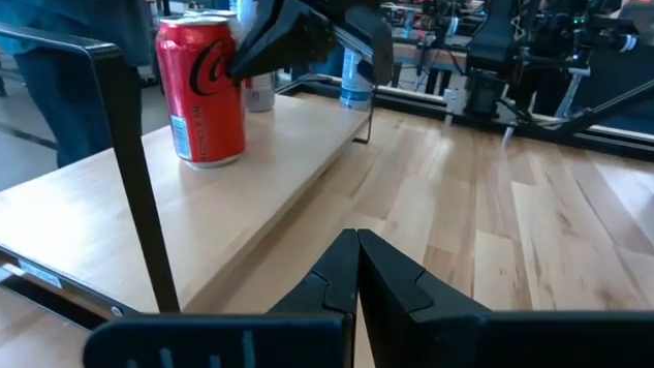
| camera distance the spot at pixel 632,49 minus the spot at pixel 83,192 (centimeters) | 96.2 |
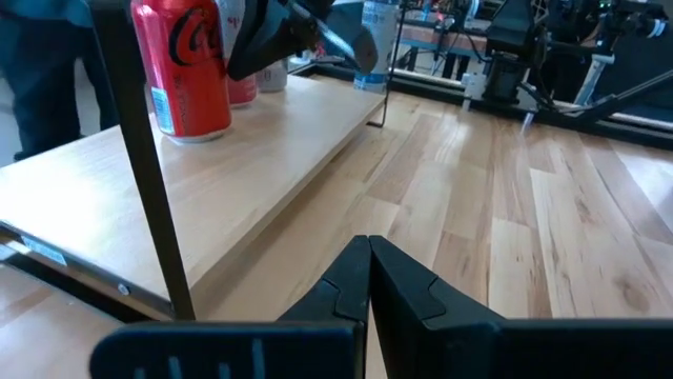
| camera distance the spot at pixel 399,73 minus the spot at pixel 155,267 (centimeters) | 54.7 |
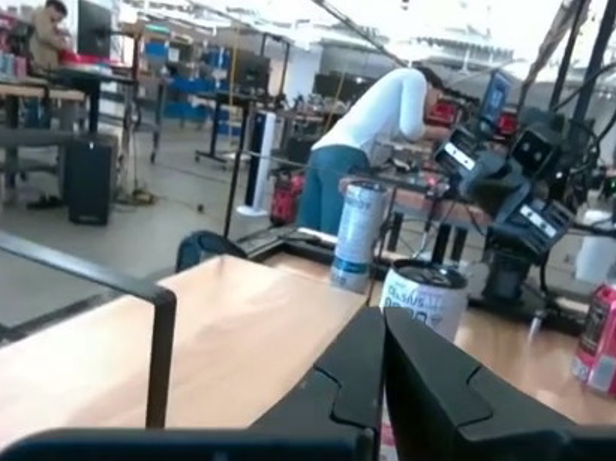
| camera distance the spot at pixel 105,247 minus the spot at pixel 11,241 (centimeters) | 292.6 |
